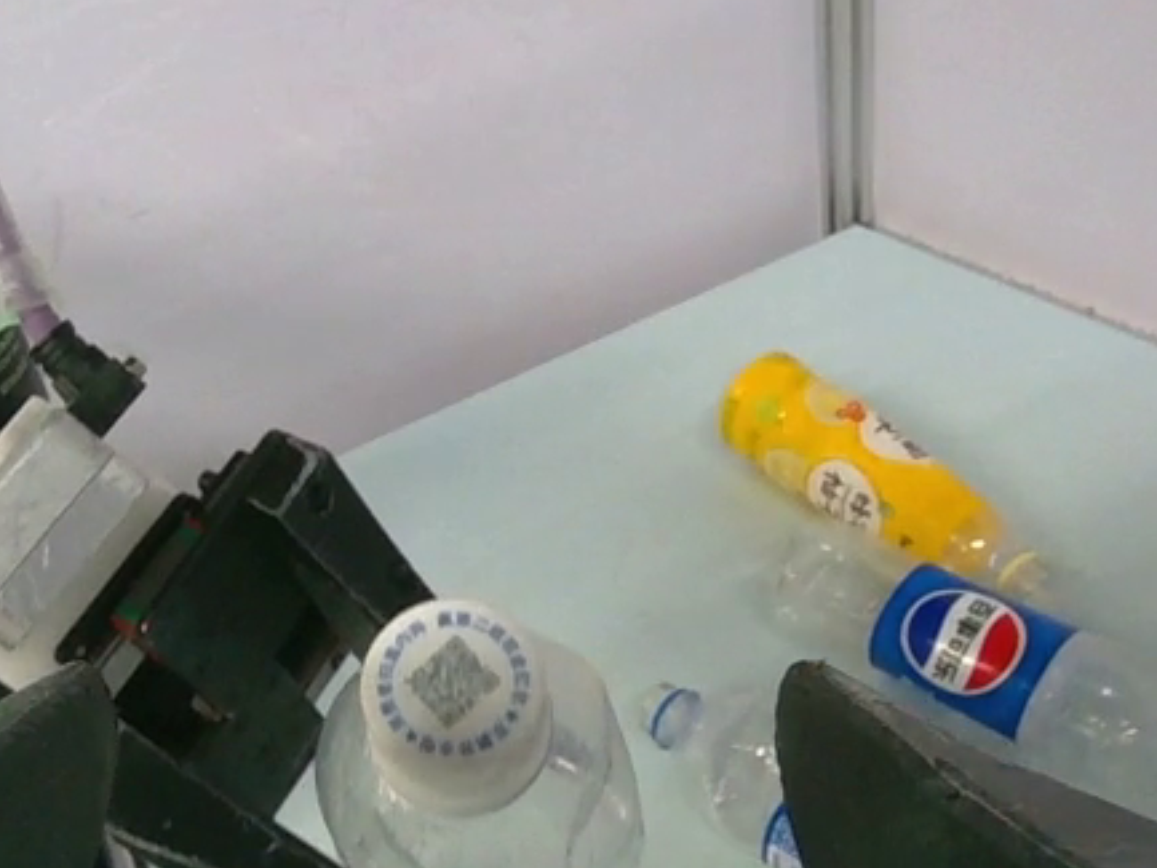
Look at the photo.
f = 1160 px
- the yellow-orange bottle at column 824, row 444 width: 5 cm
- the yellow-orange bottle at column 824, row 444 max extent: 21 cm
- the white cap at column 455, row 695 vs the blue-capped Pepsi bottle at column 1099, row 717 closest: the white cap
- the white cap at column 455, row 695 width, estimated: 3 cm
